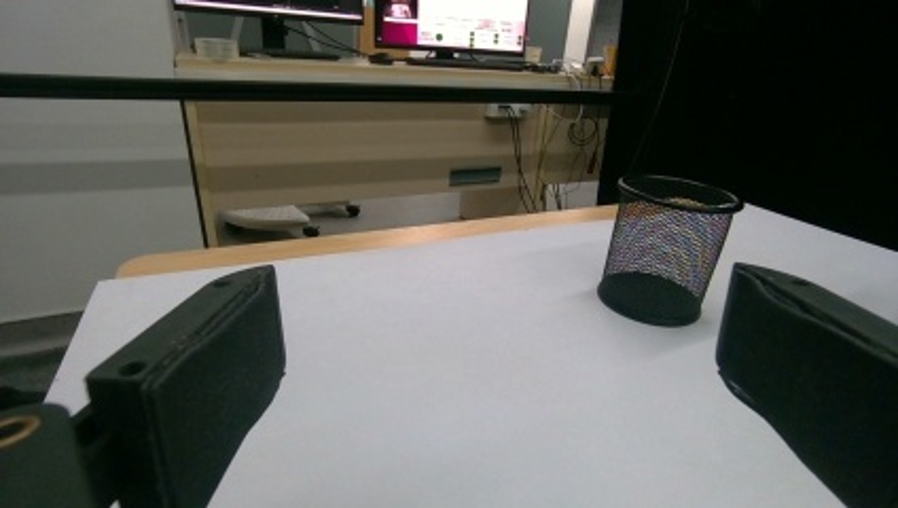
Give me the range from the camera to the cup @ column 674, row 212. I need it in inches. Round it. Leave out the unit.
13
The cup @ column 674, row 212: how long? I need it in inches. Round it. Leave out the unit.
5
